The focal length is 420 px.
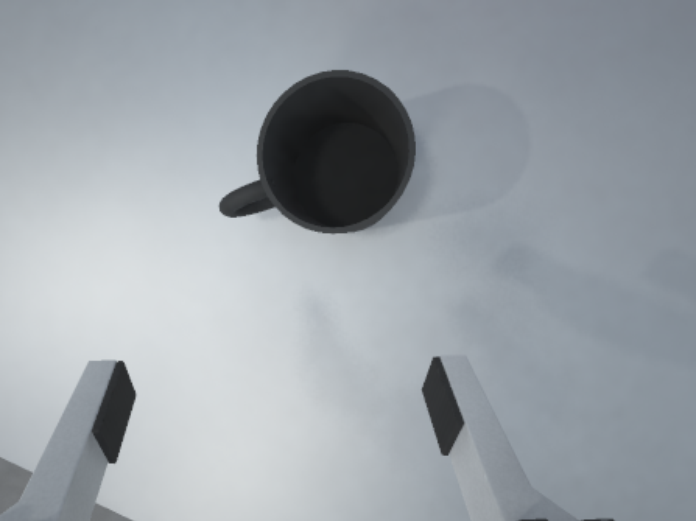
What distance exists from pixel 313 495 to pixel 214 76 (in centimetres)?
31.8

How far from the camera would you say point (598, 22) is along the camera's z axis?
28.5 centimetres

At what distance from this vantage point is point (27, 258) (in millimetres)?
313

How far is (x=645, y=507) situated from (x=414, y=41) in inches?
13.65

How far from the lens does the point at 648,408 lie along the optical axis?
29.8cm

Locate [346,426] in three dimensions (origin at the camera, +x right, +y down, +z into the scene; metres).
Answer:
(-0.003, 0.125, 0.309)

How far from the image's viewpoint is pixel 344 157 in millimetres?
293

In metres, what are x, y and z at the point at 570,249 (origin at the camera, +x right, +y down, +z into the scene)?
(0.141, -0.005, 0.294)

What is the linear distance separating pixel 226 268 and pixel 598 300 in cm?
25.2

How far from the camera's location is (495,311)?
299mm

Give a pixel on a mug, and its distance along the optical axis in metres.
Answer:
[330, 154], 0.293 metres

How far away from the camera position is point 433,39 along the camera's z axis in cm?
29.0

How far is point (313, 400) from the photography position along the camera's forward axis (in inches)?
12.16

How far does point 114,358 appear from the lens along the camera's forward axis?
0.32m
